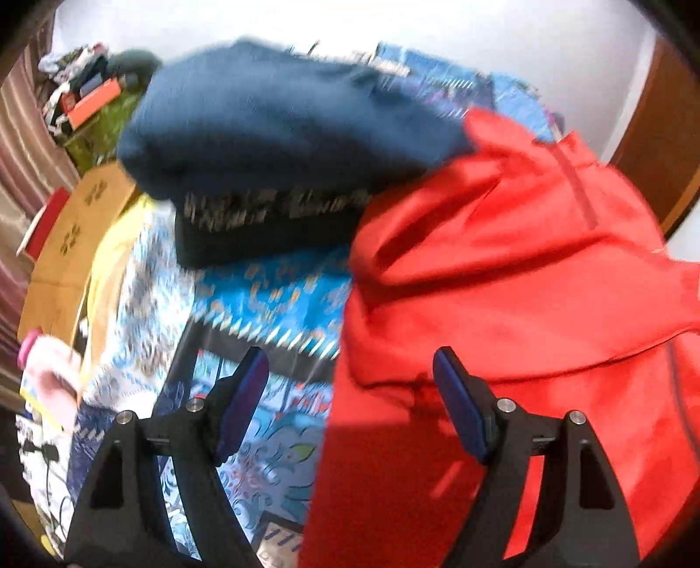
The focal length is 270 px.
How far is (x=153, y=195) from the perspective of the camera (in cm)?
13.2

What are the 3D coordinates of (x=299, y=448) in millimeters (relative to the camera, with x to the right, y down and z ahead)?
(-35, 114, 157)

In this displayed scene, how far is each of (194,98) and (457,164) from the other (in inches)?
7.73

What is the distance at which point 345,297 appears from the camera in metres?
0.238

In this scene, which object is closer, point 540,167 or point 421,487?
point 421,487

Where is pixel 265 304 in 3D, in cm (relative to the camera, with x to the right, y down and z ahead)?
(-7.6, 2.0, 22.8)

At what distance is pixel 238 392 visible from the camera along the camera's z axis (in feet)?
0.262

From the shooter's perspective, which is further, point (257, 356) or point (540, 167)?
point (540, 167)

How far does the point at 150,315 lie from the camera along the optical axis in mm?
197

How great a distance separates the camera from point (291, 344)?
0.702ft

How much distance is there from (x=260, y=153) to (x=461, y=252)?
15.4 cm

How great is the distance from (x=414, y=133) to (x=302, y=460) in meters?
0.226

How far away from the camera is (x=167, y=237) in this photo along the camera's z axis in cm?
23.4

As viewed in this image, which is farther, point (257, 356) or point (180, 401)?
point (180, 401)

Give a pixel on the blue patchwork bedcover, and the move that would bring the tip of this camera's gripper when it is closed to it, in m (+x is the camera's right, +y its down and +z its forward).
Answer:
(263,296), offset (-0.078, -0.021, 0.101)

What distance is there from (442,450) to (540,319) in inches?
4.50

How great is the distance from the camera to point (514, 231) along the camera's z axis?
20.4cm

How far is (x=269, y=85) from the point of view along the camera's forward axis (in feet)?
0.387
